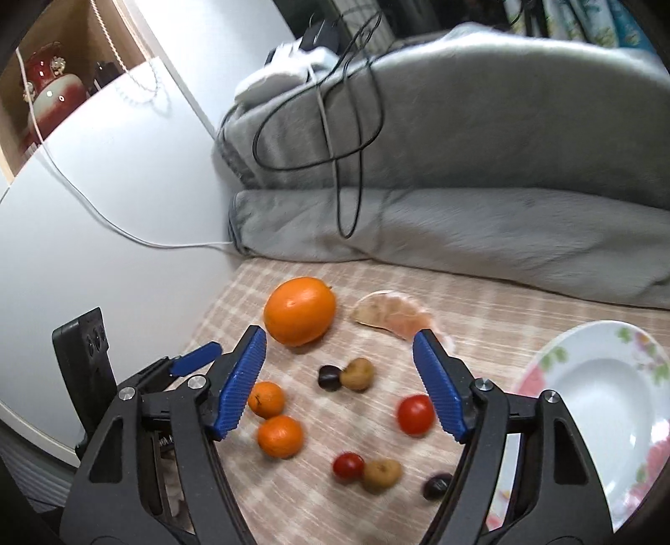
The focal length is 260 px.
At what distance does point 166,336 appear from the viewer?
1.116ft

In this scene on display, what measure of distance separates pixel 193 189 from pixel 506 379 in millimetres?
466

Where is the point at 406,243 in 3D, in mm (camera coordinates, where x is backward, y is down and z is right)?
(-253, -21, 70)

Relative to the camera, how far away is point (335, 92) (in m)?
0.21

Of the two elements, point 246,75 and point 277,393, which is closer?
point 277,393

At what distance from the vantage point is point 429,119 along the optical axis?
0.19 m

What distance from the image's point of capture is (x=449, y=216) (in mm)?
214

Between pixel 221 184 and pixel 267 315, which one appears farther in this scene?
pixel 221 184

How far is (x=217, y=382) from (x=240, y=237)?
35.3 cm

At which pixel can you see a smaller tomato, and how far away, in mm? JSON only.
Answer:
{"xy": [347, 465], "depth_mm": 147}

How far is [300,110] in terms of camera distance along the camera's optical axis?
0.25 m

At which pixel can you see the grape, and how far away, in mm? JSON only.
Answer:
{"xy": [329, 377], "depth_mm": 210}

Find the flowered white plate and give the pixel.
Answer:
(599, 390)

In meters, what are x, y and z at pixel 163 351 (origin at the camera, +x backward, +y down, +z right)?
(-0.333, 0.141, -0.282)

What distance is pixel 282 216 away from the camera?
1.178 feet

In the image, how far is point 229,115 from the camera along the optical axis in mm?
350

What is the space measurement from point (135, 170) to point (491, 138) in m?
0.44

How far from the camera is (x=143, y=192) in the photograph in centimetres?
29.2

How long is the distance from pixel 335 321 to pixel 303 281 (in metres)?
0.06
